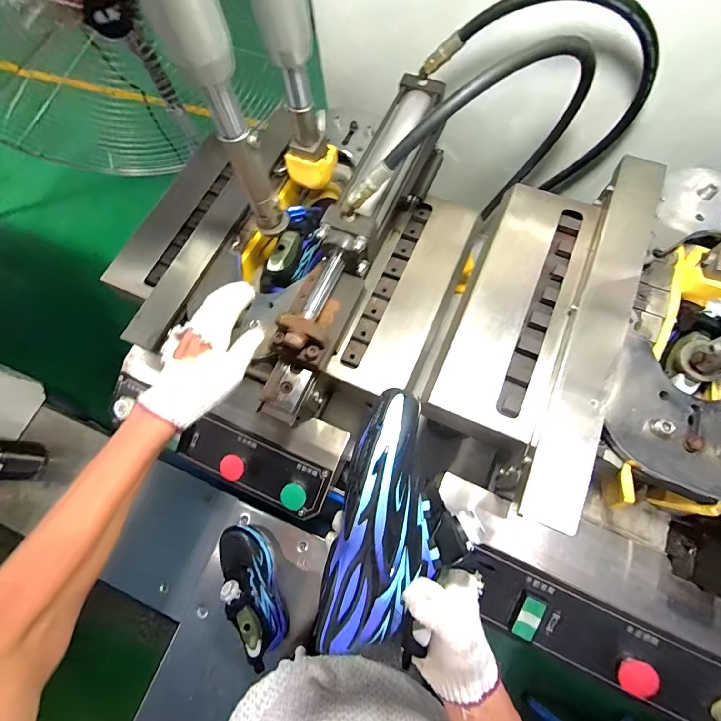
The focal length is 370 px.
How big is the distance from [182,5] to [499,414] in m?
0.478

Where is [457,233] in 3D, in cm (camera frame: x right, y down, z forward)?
(16.0, -20.9, 61.3)

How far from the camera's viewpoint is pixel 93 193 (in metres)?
1.981

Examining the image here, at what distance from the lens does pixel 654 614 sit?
0.439 meters

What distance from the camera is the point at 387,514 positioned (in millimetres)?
281

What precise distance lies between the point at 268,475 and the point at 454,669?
37.6 centimetres

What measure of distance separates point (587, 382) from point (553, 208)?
0.867 feet

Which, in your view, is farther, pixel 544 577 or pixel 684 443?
pixel 544 577

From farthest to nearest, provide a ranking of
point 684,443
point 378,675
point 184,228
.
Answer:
1. point 184,228
2. point 378,675
3. point 684,443

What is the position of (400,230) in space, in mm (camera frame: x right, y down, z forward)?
(66, -215, 617)

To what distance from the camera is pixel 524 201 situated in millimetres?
537

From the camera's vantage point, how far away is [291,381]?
1.689 ft

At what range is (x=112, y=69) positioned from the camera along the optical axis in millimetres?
757

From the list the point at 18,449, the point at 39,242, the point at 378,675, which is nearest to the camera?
the point at 378,675

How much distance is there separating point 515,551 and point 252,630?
0.447 metres

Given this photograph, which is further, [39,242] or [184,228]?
[39,242]

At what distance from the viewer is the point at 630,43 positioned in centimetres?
45.4

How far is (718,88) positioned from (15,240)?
2793mm

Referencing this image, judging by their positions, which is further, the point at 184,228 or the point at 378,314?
the point at 184,228

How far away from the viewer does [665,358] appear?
0.469 metres

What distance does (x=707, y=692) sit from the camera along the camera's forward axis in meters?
0.423

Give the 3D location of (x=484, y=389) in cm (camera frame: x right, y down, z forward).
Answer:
(15.1, 3.5, 45.6)

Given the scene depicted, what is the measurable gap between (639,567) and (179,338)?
61.1 centimetres
